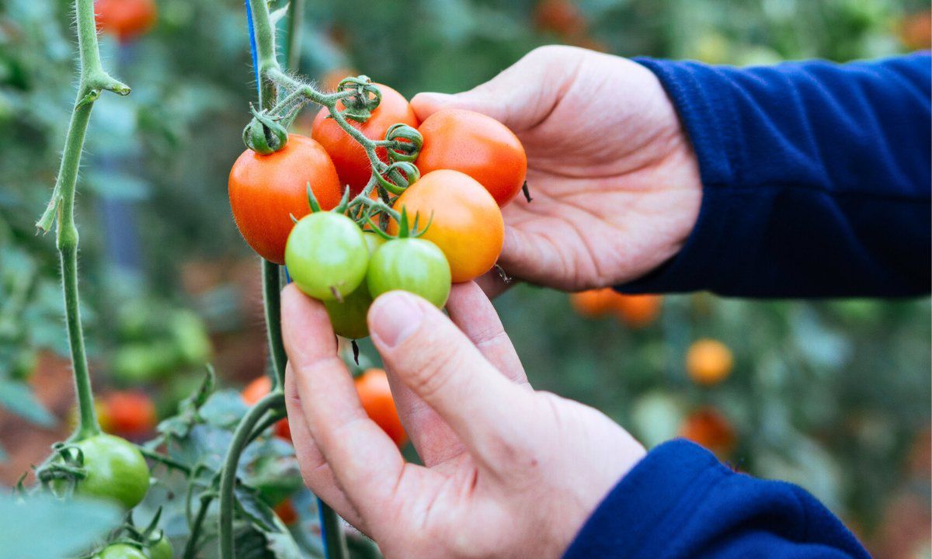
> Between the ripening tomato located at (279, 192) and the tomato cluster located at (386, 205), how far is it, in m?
Roughly 0.043 m.
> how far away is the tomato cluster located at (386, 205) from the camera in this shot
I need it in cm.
Roughly 50.2 cm.
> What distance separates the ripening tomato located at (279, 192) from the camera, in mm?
Roughly 506 mm.
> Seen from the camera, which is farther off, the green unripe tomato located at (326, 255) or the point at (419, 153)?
The point at (419, 153).
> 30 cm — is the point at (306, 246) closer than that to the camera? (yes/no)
No.
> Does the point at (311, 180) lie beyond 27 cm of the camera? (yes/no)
Yes.
